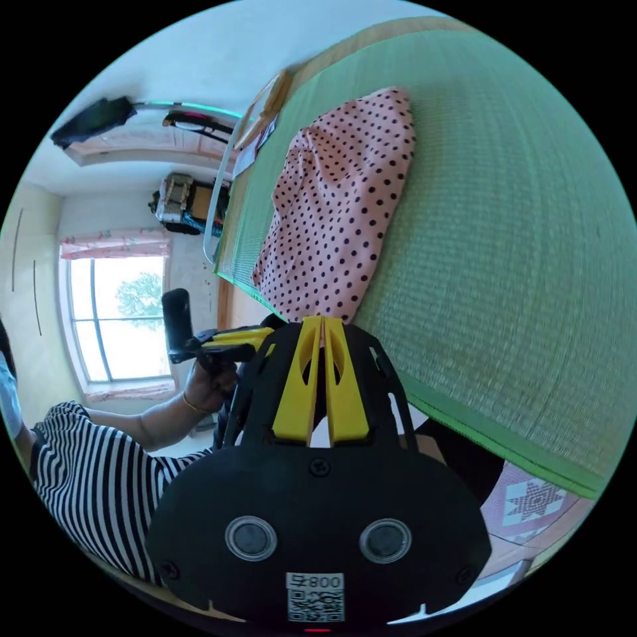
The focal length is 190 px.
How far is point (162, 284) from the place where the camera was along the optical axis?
2730 millimetres

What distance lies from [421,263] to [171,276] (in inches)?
154.69

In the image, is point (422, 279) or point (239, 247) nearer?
point (422, 279)

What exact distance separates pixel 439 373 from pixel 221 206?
3110 mm

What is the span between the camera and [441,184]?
6.12 inches

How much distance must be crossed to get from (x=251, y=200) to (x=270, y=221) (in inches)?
12.23

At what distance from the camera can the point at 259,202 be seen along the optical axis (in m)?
0.576

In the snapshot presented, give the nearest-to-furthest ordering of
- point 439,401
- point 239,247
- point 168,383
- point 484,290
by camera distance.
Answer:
1. point 484,290
2. point 439,401
3. point 239,247
4. point 168,383

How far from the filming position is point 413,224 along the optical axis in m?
0.191

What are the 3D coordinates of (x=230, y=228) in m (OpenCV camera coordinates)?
(-0.506, -0.526, 0.875)

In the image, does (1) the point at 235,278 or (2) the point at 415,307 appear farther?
(1) the point at 235,278

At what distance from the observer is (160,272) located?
2.608 m

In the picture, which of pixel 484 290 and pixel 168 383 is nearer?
pixel 484 290

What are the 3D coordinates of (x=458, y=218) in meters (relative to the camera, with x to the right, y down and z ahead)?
(0.145, -0.113, 0.148)

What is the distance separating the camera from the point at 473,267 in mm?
142

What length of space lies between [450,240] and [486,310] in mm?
82

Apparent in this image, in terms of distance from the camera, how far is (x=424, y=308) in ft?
0.604

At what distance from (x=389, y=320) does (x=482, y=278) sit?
114 mm

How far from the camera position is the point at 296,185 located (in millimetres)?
340

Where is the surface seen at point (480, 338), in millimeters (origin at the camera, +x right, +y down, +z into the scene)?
(152, 14, 140)

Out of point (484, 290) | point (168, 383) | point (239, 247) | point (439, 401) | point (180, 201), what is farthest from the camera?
point (168, 383)

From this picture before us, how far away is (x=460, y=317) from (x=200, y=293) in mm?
4009

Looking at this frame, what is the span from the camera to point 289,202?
362 millimetres
